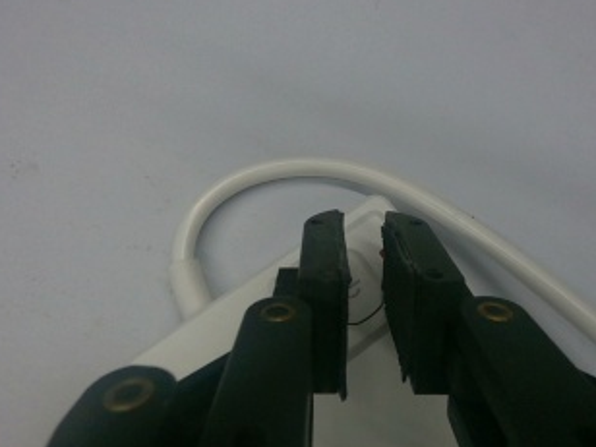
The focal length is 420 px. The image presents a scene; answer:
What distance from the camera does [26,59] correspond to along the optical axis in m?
0.18

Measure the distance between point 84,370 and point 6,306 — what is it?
35mm

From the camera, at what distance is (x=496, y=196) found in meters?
0.14

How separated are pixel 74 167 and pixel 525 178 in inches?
6.40

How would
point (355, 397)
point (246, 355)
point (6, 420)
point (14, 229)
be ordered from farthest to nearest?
point (14, 229) → point (6, 420) → point (355, 397) → point (246, 355)

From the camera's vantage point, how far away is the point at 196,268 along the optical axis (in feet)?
0.44

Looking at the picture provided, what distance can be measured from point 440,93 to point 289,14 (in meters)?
0.07

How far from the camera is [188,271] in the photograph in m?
0.13

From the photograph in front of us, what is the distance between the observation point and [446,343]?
70mm

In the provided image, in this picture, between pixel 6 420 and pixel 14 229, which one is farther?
pixel 14 229

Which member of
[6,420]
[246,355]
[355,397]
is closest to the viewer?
[246,355]

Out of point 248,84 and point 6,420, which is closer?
point 6,420

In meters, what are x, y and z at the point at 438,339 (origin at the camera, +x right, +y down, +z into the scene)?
(0.024, 0.020, 0.070)

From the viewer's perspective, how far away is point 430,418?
0.317 feet

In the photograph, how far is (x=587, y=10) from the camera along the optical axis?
16.2cm

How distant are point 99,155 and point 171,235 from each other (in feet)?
0.14

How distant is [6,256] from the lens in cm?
15.0

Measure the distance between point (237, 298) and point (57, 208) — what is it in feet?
0.29

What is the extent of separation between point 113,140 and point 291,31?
8.1 centimetres

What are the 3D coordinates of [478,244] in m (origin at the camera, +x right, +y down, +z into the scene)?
(0.055, 0.006, 0.125)

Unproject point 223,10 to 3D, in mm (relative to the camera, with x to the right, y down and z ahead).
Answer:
(-31, -89, 176)

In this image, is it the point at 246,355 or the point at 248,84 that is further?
the point at 248,84

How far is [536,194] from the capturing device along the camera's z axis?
0.461 feet
